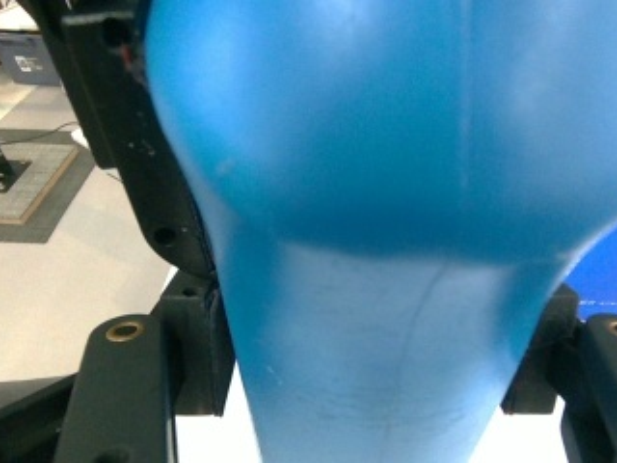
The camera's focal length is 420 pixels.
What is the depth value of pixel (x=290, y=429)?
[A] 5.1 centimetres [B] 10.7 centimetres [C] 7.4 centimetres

[C] 7.4 centimetres

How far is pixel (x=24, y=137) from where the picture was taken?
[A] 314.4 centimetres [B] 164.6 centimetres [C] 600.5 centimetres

[B] 164.6 centimetres

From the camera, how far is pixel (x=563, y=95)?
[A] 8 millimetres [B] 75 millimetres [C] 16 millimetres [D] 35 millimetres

[D] 35 millimetres

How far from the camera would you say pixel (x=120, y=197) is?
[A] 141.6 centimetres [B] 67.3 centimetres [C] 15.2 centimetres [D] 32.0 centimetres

[A] 141.6 centimetres

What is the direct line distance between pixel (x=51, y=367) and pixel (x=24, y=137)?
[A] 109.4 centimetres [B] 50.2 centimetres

[A] 109.4 centimetres

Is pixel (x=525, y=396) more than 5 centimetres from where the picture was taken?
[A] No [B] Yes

[B] Yes

